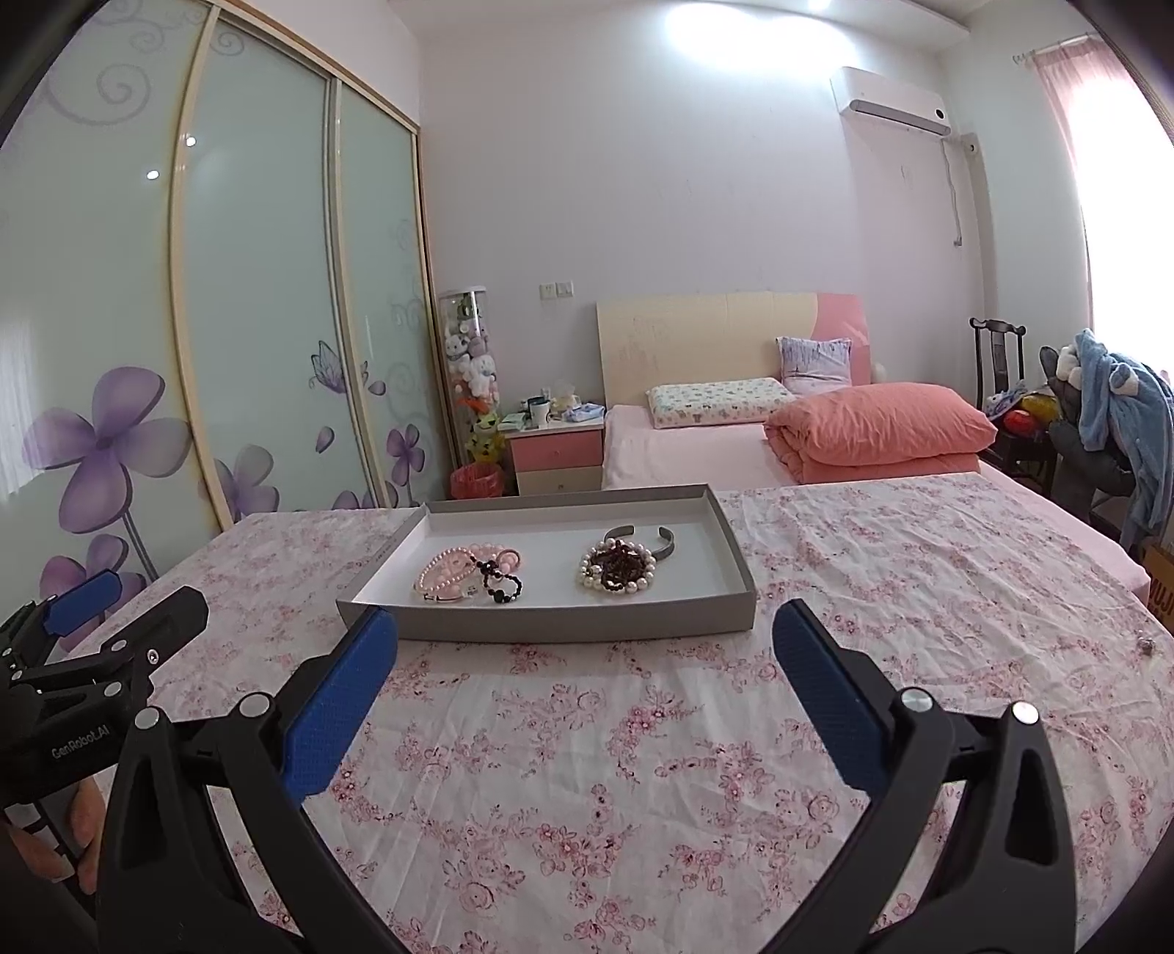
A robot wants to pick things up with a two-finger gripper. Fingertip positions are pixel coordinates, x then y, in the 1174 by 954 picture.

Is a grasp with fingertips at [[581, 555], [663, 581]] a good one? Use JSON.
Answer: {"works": true}

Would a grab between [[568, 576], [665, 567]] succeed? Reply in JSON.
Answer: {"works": true}

